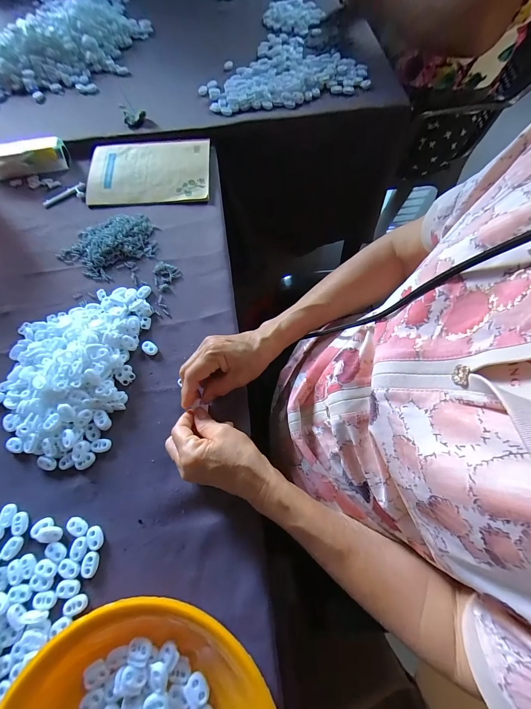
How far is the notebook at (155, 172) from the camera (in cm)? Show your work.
Endpoints: (87, 176), (209, 170)
Physical size ≈ 21.1 cm
Apparent size = √((209 − 87)² + (176 − 170)²) = 122 px
Focal length ≈ 280 px
Distance from the camera = focal length × physical size / apparent size = 280 × 21.1 / 122 = 48.4 cm
